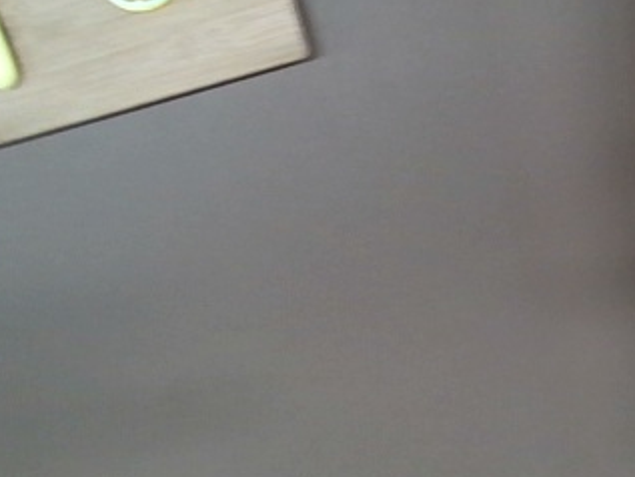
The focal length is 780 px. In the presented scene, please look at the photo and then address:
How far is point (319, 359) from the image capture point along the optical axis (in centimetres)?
55.4

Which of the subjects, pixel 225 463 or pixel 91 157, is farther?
pixel 225 463

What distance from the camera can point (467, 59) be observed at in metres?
0.48

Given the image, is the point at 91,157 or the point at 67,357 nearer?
the point at 91,157

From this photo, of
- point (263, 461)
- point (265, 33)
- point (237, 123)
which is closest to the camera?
point (265, 33)

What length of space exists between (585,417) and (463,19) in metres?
0.28

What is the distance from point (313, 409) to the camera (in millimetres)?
565

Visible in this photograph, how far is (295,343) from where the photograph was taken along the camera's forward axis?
0.56 metres

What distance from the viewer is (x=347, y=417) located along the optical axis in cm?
56.1

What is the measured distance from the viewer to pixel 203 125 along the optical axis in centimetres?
52.9

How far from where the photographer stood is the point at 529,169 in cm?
49.0

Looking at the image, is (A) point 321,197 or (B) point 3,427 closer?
(A) point 321,197

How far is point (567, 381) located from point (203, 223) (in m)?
0.27

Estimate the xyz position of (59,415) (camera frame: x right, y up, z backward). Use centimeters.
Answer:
(-19.1, -13.3, -61.0)

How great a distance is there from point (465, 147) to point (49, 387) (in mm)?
355

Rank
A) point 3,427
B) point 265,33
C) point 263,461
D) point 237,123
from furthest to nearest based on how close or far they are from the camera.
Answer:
point 3,427
point 263,461
point 237,123
point 265,33

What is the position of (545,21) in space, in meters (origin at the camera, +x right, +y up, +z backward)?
(0.141, 0.135, -0.466)

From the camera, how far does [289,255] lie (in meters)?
0.54

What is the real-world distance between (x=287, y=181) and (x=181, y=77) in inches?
3.71

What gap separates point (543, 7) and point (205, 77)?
0.22 metres

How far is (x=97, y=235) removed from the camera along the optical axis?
0.57 metres

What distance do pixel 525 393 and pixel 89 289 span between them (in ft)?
1.04

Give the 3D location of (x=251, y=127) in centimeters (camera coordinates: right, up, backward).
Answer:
(-4.2, 7.3, -52.3)
